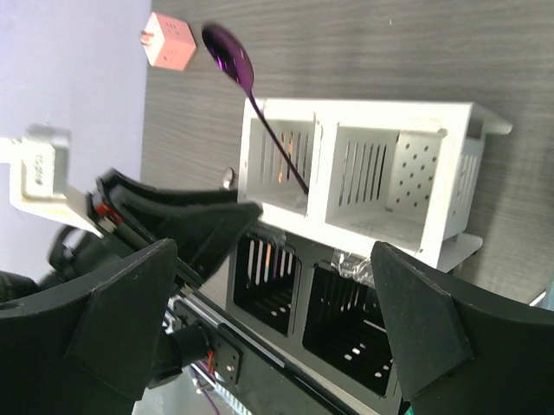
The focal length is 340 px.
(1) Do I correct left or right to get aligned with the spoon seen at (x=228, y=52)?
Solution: left
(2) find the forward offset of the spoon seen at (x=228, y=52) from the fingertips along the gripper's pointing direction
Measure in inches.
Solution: 5.8 in
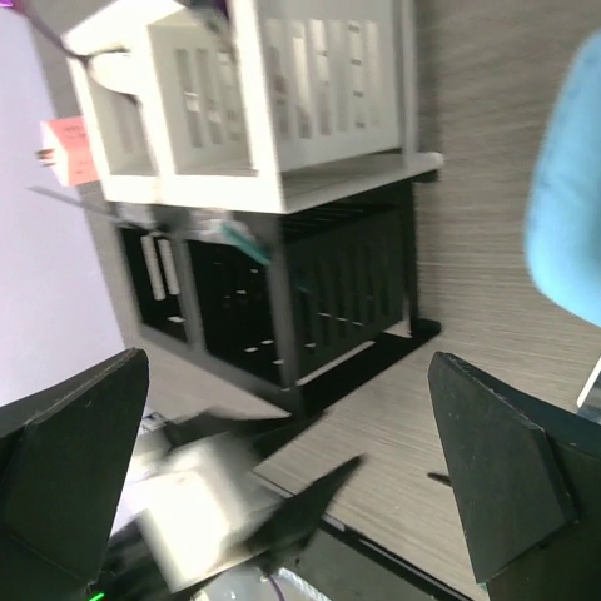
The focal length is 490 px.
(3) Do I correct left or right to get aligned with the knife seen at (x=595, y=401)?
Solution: right
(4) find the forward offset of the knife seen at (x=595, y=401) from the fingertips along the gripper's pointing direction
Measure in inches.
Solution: 1.9 in
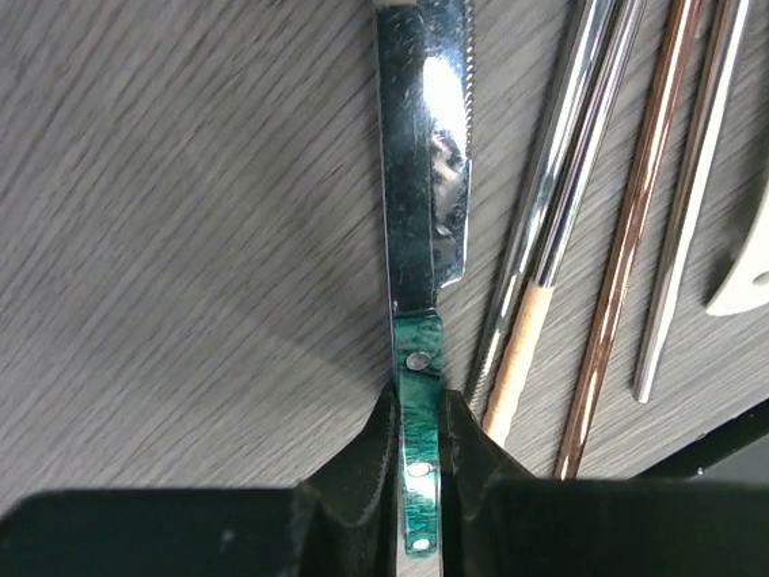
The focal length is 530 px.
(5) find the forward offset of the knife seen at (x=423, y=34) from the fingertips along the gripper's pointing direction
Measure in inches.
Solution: 0.5 in
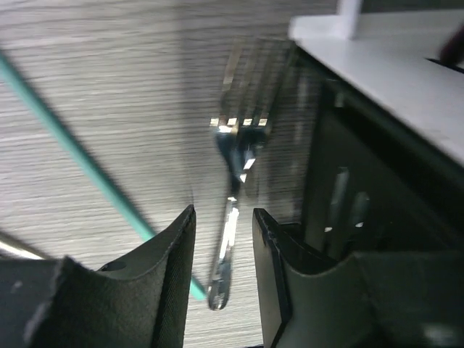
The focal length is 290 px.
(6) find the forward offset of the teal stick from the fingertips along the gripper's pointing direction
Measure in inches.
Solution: 0.6 in
